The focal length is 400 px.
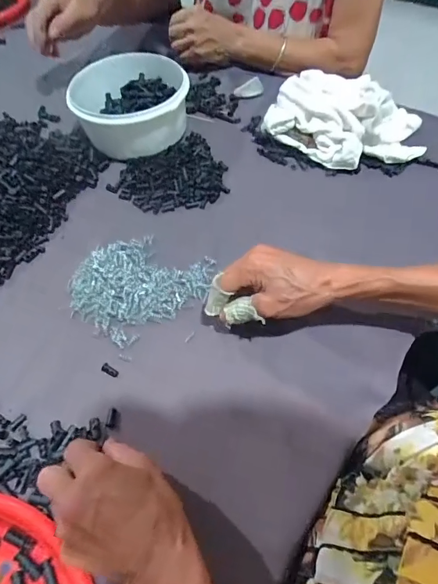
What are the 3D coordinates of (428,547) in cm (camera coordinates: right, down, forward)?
(11.6, 14.1, 22.2)

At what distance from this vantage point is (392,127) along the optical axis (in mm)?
561

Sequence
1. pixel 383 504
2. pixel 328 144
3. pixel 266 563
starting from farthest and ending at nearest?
pixel 328 144, pixel 266 563, pixel 383 504

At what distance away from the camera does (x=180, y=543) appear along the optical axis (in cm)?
25.5

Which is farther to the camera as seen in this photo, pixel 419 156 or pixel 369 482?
pixel 419 156

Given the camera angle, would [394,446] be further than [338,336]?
No

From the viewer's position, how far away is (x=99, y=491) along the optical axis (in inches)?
10.26

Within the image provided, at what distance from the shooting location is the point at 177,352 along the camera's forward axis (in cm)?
40.7

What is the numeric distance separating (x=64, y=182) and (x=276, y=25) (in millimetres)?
431

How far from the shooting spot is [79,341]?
415 millimetres

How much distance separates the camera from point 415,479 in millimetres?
272

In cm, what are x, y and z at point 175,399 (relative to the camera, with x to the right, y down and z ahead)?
(-4.2, 10.3, 38.6)

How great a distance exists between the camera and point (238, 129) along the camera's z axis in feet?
1.976

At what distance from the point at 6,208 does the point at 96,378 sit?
254mm

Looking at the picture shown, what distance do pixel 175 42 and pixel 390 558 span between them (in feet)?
2.421

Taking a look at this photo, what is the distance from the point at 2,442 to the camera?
0.356 m

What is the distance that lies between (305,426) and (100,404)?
0.192 metres

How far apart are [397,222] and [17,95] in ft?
2.254

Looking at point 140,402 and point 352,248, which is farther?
point 352,248

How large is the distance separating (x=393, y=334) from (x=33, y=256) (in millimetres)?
412

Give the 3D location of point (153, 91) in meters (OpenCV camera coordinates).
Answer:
(-0.095, -0.288, 0.579)

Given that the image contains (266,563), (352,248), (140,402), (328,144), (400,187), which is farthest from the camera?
(352,248)

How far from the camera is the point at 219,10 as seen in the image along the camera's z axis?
68.8 centimetres
